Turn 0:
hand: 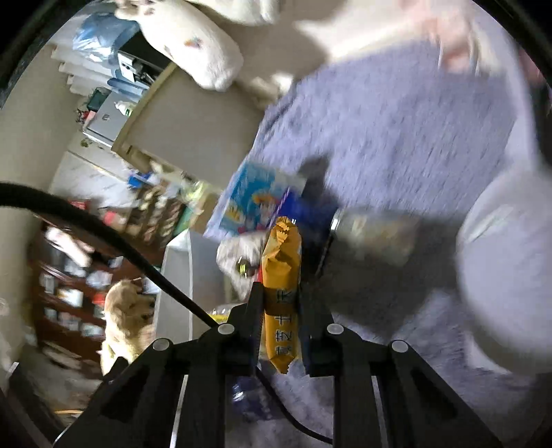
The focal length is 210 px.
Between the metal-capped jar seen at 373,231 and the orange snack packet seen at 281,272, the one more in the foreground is the orange snack packet.
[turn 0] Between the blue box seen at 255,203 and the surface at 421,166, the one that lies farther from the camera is the blue box seen at 255,203.
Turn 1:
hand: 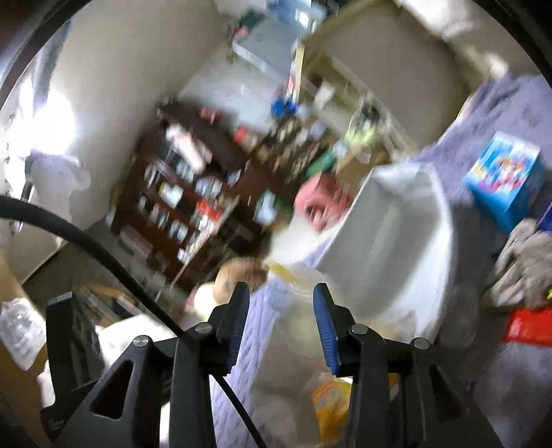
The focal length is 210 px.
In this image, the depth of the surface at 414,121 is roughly 426 mm.
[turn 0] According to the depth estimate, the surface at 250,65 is 479 mm from the camera.
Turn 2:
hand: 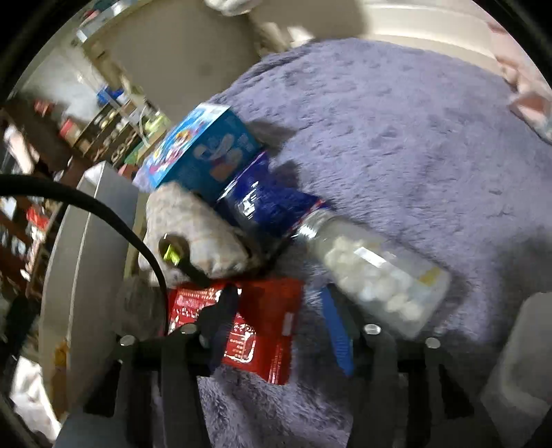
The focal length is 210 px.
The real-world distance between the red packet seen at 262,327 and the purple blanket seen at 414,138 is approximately 190 mm.
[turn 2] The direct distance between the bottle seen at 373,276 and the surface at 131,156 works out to 2519 mm.
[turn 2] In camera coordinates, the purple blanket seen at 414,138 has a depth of 147 mm.
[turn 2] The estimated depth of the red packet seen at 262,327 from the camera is 110 mm.
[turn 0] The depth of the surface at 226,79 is 382 mm.
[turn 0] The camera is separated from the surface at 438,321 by 120 mm.
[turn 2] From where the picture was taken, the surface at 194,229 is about 136 mm away.
